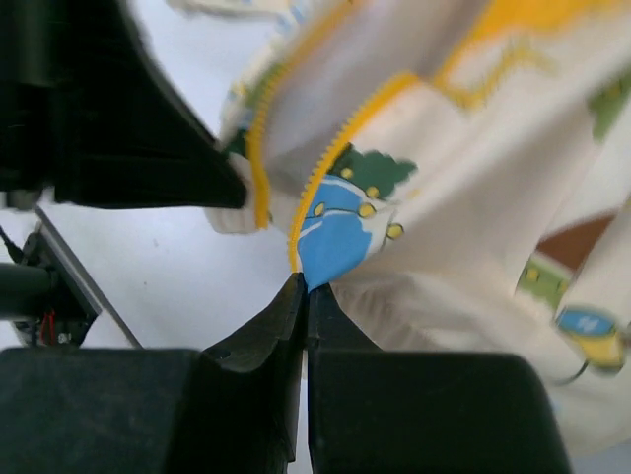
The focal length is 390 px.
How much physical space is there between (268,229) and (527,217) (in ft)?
0.670

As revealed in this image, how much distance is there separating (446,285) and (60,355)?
0.146 meters

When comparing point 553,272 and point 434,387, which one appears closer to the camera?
point 434,387

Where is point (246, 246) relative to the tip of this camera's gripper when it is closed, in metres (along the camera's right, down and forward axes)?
(-0.058, -0.009, 0.168)

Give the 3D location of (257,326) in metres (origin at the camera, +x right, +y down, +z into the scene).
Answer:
(-0.016, 0.022, 0.093)

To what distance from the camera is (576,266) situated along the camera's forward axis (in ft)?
0.477

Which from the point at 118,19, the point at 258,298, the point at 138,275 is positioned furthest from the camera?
the point at 138,275

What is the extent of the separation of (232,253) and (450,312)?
8.20 inches

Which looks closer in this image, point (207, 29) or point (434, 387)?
point (434, 387)

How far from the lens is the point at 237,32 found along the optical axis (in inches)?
15.37

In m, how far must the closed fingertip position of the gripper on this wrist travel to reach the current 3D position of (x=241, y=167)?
0.084

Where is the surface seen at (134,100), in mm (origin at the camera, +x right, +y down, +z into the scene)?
(-77, -54, 155)

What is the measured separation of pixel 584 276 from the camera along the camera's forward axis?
0.146m

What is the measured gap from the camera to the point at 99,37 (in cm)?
13.7

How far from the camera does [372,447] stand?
29 mm

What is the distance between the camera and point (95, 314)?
15.75 inches

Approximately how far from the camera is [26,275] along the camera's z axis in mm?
416

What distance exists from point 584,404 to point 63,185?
0.236 metres

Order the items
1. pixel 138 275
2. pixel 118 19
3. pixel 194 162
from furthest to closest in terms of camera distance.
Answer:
pixel 138 275 → pixel 194 162 → pixel 118 19

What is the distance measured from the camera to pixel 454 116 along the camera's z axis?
0.147 m

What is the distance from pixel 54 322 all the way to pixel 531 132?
1.623 feet

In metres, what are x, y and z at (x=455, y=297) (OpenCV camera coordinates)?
(0.054, 0.026, 0.159)

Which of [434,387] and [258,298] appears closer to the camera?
[434,387]

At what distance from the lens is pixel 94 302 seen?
16.07 inches

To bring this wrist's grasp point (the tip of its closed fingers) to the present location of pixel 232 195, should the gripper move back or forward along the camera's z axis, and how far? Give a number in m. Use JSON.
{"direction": "forward", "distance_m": 0.051}

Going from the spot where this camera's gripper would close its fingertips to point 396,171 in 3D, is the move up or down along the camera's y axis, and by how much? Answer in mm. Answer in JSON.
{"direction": "up", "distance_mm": 43}

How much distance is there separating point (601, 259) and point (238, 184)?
163 mm
